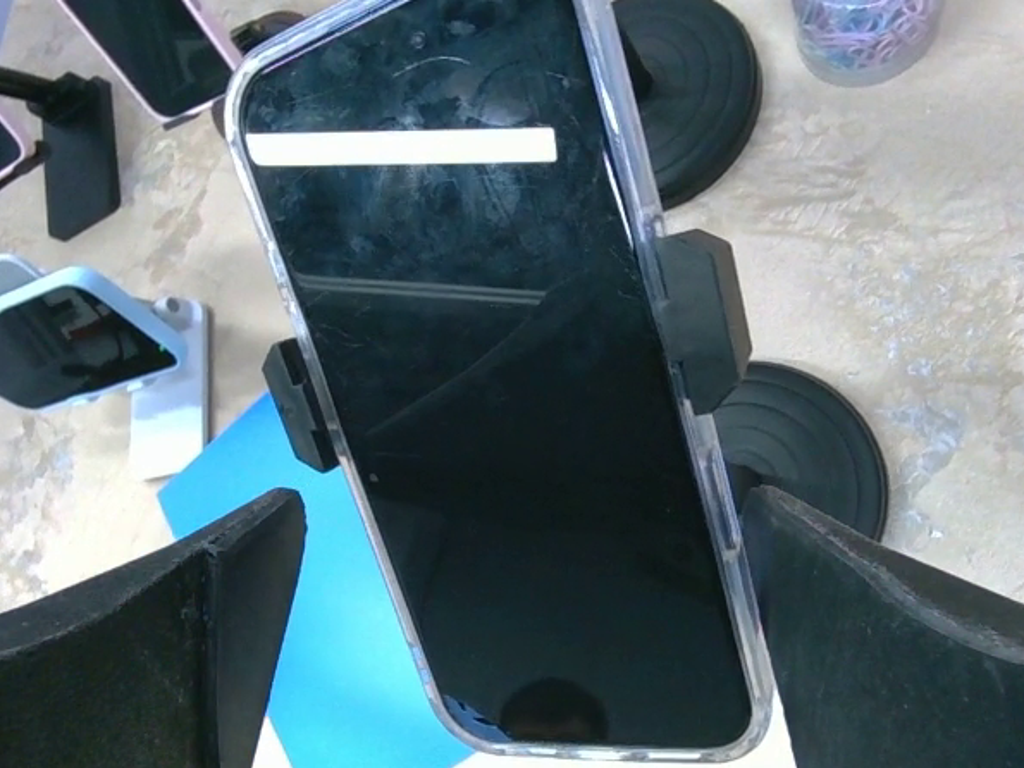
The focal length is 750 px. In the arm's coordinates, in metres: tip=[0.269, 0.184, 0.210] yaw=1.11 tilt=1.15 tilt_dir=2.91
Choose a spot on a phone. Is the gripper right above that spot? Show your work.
Phone: pixel (437, 133)
Where the gripper would land: (522, 501)
Gap right in the image ≈ 0.003 m
Gap up in the image ≈ 0.059 m
Image right, in the arm's axes = (cos(yaw), sin(yaw)) = (cos(1.11), sin(1.11)) = (0.445, 0.896)
Image up, in the arm's axes = (-sin(yaw), cos(yaw)) = (-0.896, 0.445)
Move = gap right * image right + gap up * image up = 0.003 * (0.445, 0.896) + 0.059 * (-0.896, 0.445) = (-0.052, 0.029) m
Target = tip + move = (0.269, 0.184) + (-0.052, 0.029) = (0.217, 0.213) m
Distance to move = sqrt((-0.052)^2 + 0.029^2) = 0.060 m
Lined up (within 0.02 m)? 0.060 >= 0.02, so no
